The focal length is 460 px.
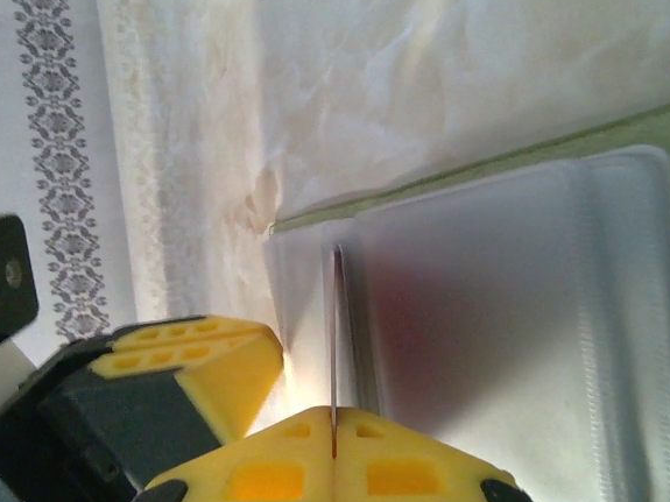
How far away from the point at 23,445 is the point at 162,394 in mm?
43

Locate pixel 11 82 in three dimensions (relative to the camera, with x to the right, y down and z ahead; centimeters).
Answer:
(-45.7, -23.8, 63.8)

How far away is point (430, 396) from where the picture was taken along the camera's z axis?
0.104 metres

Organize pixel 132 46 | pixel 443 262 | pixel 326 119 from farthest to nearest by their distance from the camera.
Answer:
pixel 132 46, pixel 326 119, pixel 443 262

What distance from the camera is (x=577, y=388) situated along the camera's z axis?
0.073 meters

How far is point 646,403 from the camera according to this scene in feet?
0.223

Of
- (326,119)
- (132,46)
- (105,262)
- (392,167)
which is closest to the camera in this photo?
(392,167)

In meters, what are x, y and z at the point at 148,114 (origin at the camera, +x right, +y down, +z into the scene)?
(-0.167, -0.122, 0.409)

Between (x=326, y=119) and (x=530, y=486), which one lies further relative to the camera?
(x=326, y=119)

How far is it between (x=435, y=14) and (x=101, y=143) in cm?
70.7

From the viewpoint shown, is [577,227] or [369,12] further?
[369,12]

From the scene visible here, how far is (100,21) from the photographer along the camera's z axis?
0.652m

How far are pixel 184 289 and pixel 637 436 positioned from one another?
33.9 cm

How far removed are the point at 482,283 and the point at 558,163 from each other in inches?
0.99

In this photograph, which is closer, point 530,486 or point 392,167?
point 530,486

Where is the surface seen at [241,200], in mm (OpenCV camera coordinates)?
(-46, -25, 228)

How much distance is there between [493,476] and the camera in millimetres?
64

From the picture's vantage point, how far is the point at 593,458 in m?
0.073

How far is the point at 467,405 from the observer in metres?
0.094

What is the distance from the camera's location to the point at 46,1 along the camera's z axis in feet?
2.176

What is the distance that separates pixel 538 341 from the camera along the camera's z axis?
0.078 metres

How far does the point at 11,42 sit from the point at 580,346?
81.5cm

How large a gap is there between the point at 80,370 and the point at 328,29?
0.468 feet
